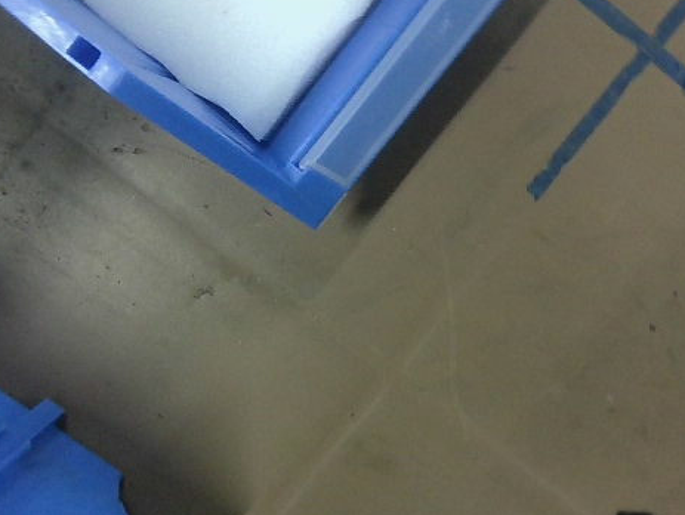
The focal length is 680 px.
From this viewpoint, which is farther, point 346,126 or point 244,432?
point 244,432

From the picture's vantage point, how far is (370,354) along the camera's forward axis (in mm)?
414

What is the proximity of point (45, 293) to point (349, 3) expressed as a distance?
24.3 cm

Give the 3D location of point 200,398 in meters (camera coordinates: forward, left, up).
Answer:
(0.418, 0.087, -0.087)

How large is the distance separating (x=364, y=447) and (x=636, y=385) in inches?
6.77

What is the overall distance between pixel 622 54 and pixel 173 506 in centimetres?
38.2

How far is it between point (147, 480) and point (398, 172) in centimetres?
24.6

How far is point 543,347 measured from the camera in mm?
412

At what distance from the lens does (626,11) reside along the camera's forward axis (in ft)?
1.27

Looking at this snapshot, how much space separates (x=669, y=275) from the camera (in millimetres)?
406

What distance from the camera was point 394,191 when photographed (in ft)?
1.32

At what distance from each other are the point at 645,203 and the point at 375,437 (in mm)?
214

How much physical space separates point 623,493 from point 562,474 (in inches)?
1.62

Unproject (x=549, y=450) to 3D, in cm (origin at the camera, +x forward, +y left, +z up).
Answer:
(42.0, -12.9, -12.0)

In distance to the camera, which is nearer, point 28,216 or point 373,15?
point 373,15

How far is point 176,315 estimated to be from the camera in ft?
1.35

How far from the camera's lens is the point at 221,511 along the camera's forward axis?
427 millimetres

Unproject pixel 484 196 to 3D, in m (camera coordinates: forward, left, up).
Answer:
(0.402, -0.083, 0.036)

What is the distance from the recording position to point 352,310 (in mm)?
410

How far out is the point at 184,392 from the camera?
1.371ft
